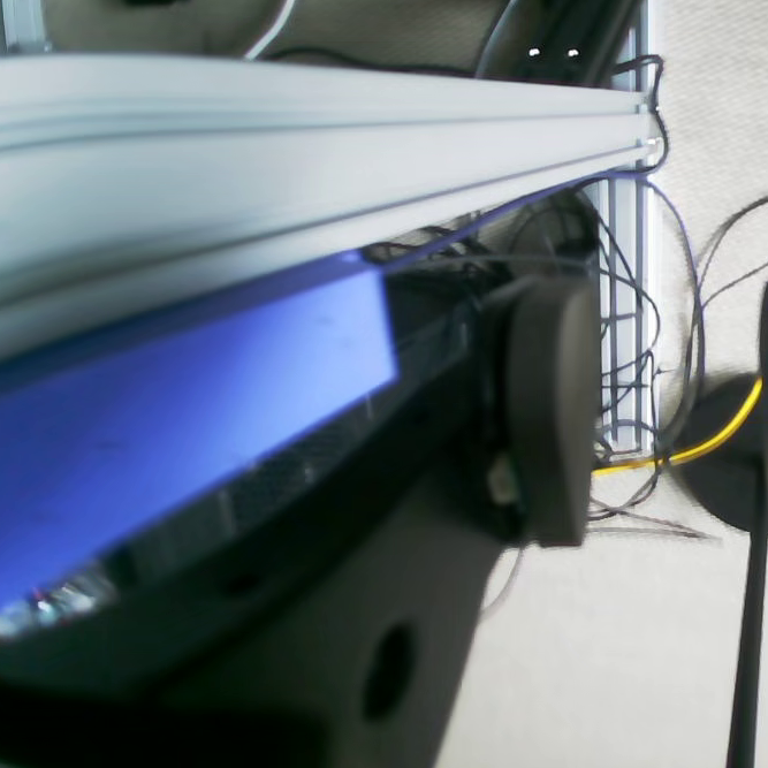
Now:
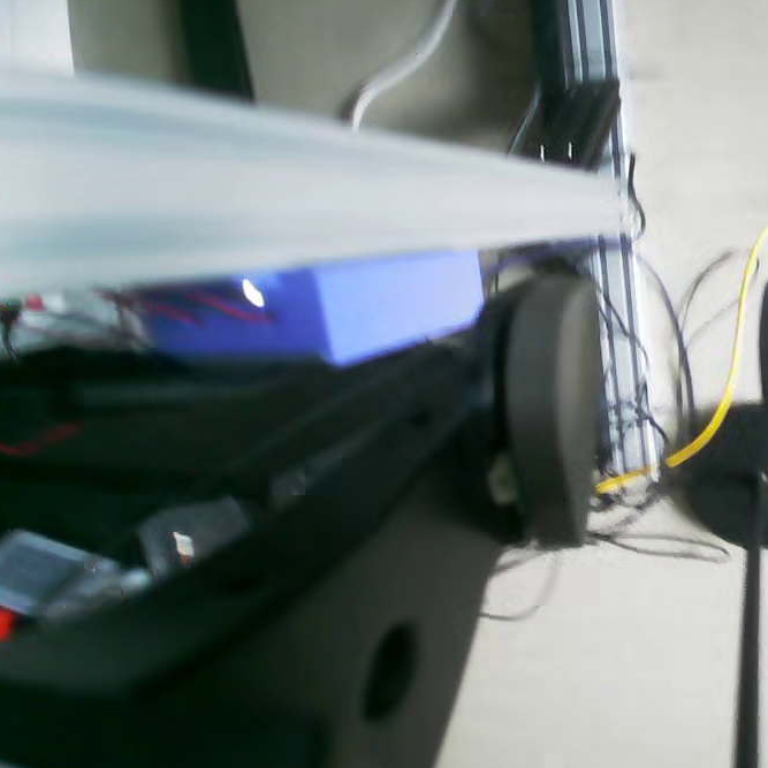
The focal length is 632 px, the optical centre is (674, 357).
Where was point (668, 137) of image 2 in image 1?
[708, 38]
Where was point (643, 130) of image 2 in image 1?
[675, 24]
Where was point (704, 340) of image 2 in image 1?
[726, 295]
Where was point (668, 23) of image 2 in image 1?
out of view
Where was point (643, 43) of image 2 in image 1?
out of view
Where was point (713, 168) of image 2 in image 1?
[765, 83]
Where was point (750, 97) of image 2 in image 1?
out of view
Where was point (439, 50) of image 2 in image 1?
out of view
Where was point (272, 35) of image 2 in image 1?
out of view
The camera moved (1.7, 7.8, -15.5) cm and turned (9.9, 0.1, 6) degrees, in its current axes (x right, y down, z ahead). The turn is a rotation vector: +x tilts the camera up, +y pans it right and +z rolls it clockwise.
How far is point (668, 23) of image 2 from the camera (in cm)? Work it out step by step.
In image 1: out of view, so can't triangulate
Estimated depth ≈ 81.7 cm
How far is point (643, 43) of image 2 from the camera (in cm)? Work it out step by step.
In image 1: out of view, so can't triangulate
Estimated depth ≈ 82.6 cm
